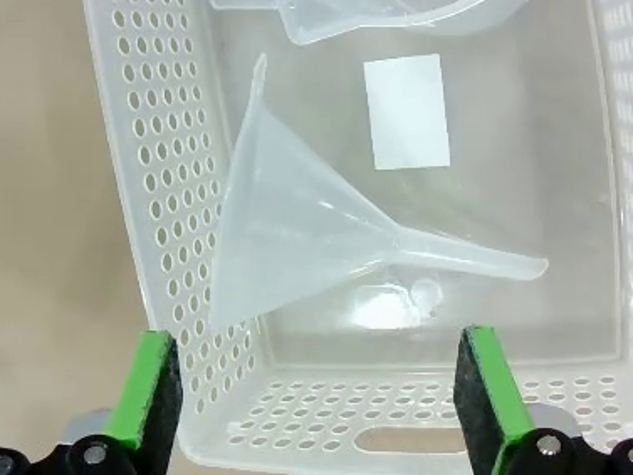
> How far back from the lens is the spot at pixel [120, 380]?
0.382 m
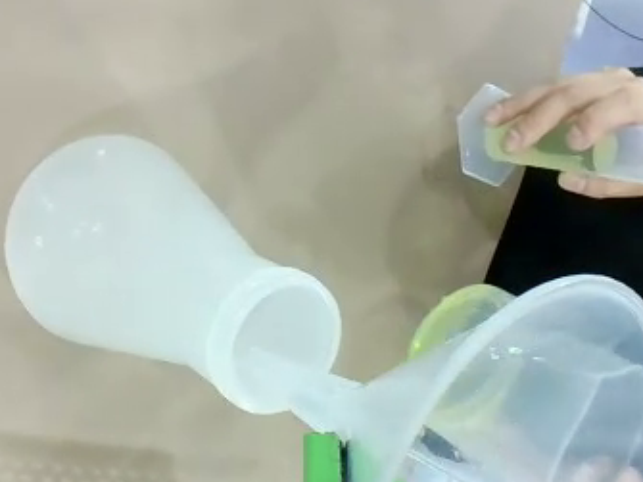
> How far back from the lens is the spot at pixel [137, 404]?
0.372 m
